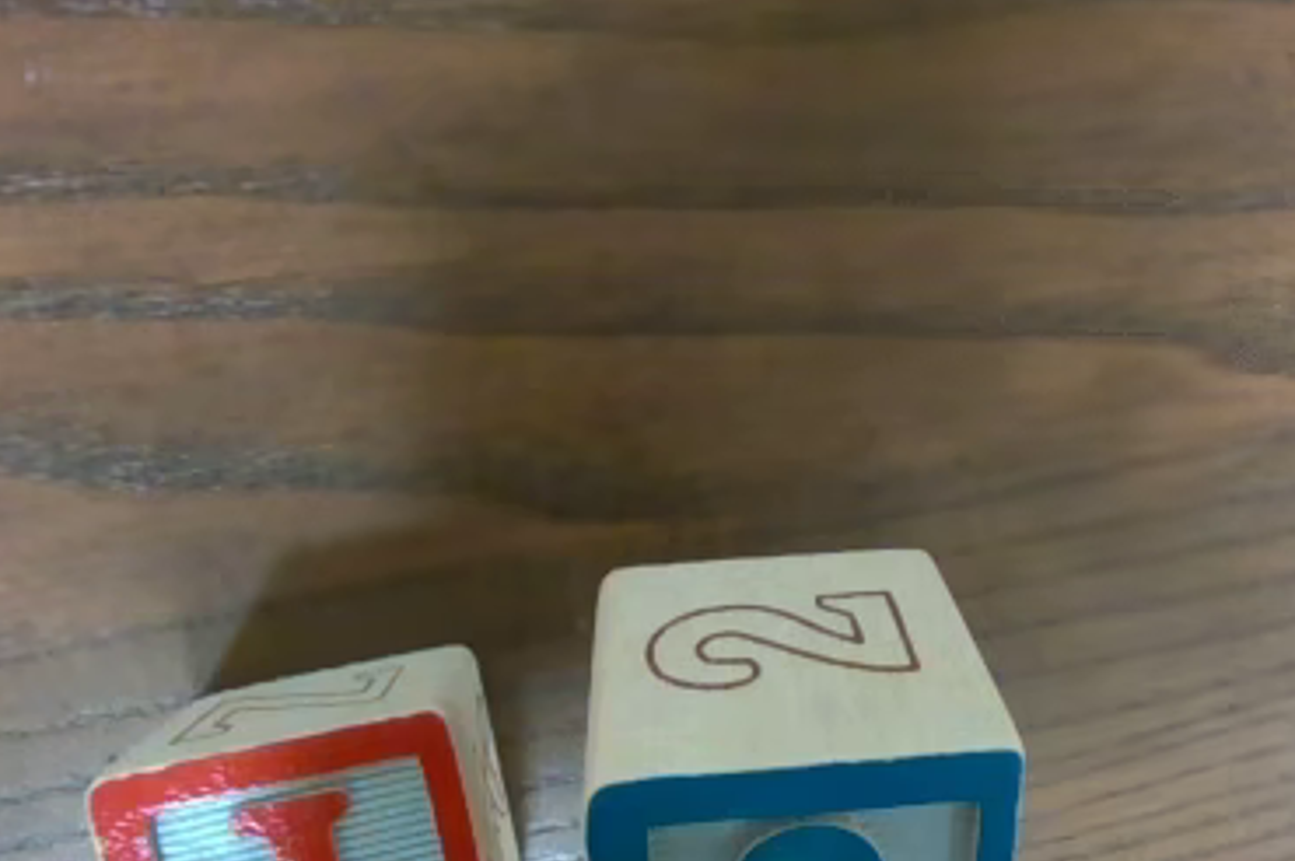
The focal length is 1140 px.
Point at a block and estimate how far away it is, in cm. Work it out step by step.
Pixel: (799, 729)
Edge pixels: (590, 827), (1019, 797)
Size in pixels = sqrt((1019 - 590)^2 + (827 - 797)^2) = 430 px
True size ≈ 2.9 cm
Depth = focal length * true size / size in pixels = 1140 * 2.9 / 430 = 7.7 cm
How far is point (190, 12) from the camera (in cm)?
11.3
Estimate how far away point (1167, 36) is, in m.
0.13
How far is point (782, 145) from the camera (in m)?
0.13
